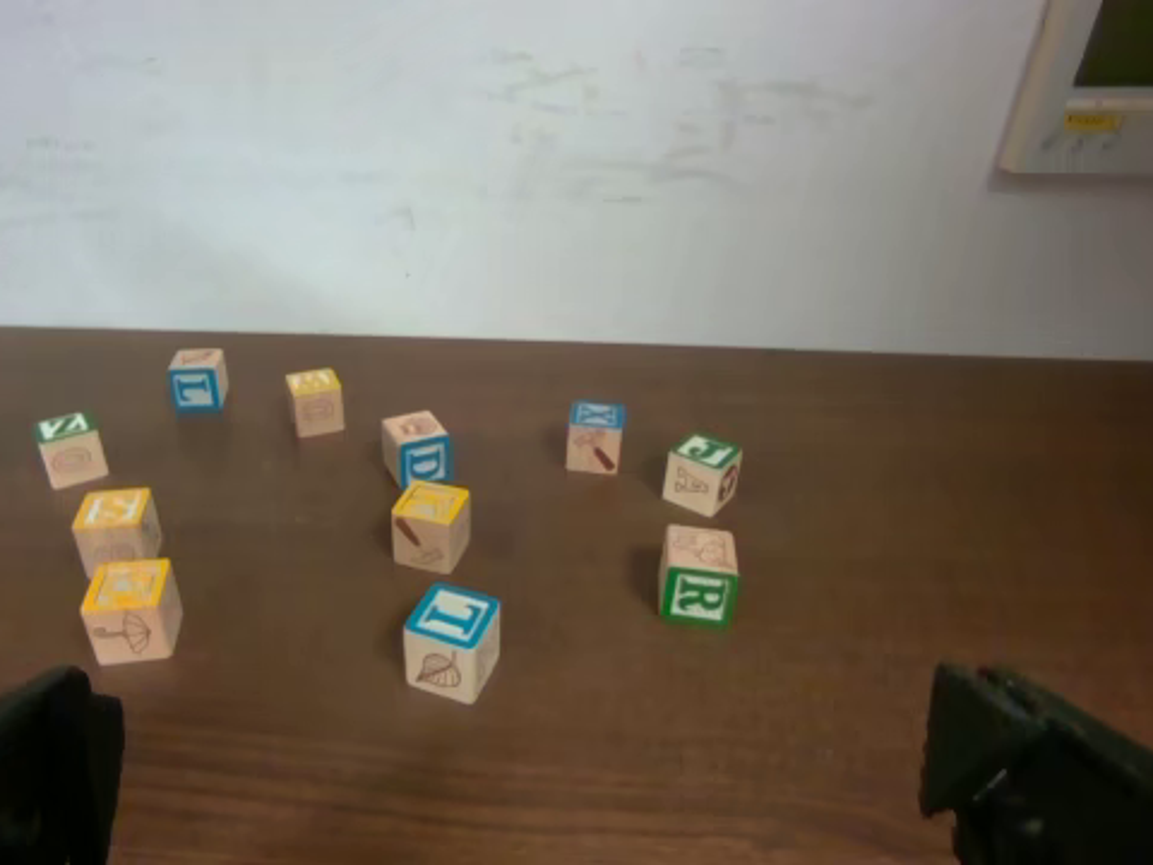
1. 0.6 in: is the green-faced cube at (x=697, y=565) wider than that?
Yes
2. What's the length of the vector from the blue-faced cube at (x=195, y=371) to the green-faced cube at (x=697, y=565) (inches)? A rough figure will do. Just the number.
14
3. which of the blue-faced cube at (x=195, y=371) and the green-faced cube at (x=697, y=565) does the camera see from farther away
blue-faced cube
